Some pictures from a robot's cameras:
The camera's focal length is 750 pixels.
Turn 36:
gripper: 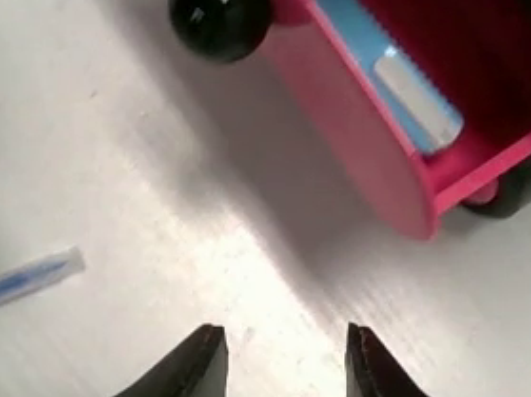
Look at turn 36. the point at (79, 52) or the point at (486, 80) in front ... The point at (486, 80).
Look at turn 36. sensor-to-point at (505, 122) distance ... 9.4 inches.
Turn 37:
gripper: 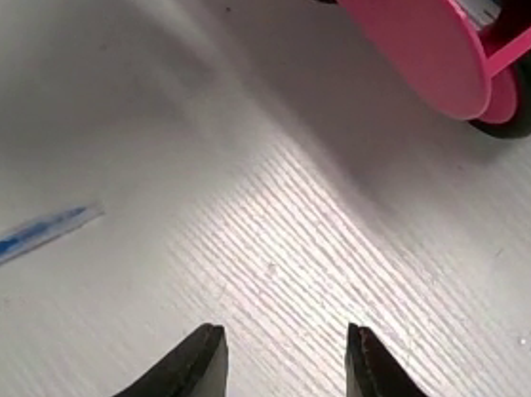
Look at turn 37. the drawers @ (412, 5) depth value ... 8.4 inches.
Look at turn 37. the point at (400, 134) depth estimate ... 12.1 inches.
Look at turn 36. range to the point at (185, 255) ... 11.6 inches.
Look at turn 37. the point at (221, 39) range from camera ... 12.6 inches.
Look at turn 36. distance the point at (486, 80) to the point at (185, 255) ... 5.2 inches.
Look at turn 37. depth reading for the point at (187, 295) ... 11.3 inches.
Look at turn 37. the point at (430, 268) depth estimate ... 11.5 inches.
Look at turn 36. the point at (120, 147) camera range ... 12.0 inches.
